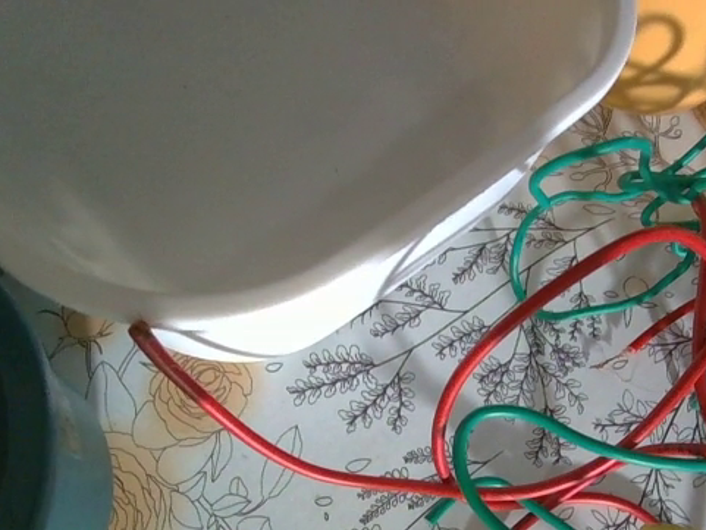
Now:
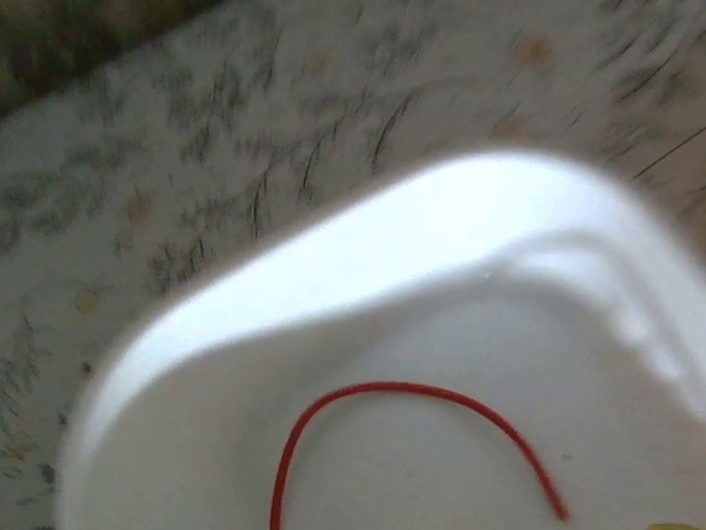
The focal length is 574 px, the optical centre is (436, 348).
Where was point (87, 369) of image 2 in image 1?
out of view
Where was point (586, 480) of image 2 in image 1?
out of view
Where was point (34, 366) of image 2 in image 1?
out of view
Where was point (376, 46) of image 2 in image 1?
out of view
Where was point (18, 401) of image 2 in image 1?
out of view
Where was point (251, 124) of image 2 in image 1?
out of view
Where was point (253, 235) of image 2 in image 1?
out of view
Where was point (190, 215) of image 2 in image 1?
out of view
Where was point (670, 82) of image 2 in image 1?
out of view
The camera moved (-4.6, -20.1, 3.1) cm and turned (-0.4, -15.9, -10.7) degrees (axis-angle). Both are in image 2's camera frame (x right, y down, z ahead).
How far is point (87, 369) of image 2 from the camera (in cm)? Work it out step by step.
Same point in image 1: out of view, so can't triangulate
Estimated depth ≈ 21.0 cm
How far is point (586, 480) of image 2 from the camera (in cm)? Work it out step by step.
Same point in image 1: out of view, so can't triangulate
Estimated depth ≈ 18.4 cm
